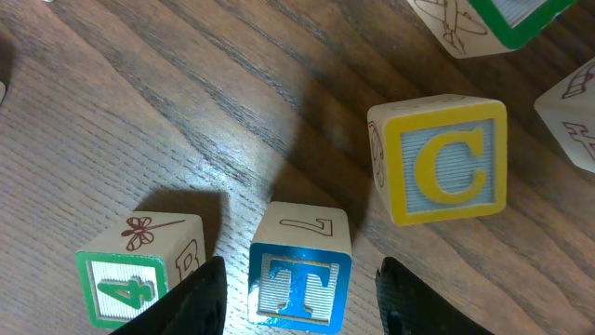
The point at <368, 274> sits 122 mm from the camera.
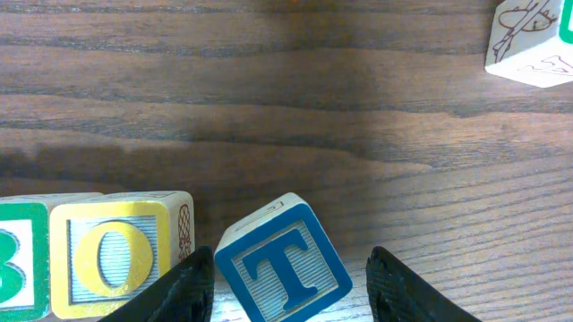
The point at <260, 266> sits 80 mm from the camera.
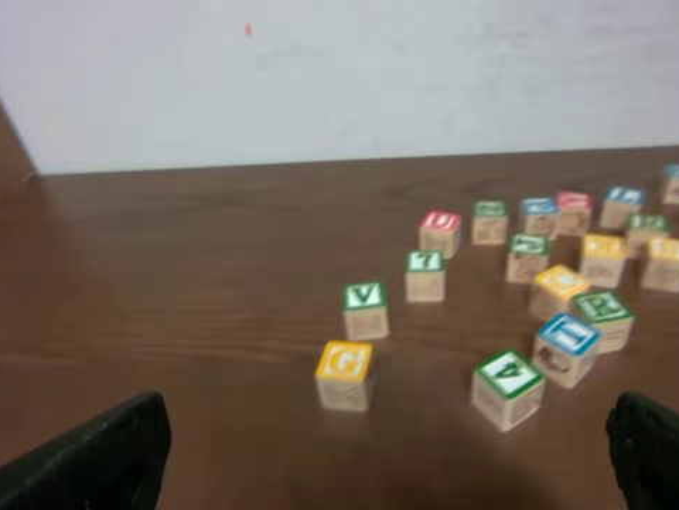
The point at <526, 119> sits 558 mm from the camera.
